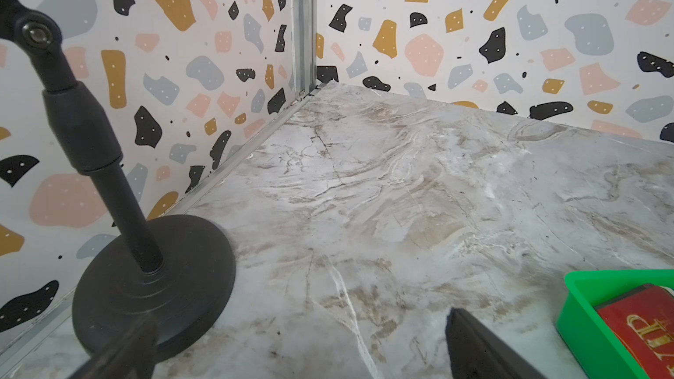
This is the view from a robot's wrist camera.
Query: Ignoring left-right and up-down, how far ahead of the fingers along the gripper's pointing direction is the green tray at x=635, y=278? In cm, please.
Result: 7.4 cm.
Query: Is the green tray at x=635, y=278 to the gripper's left or to its right?
Result: Easy: right.
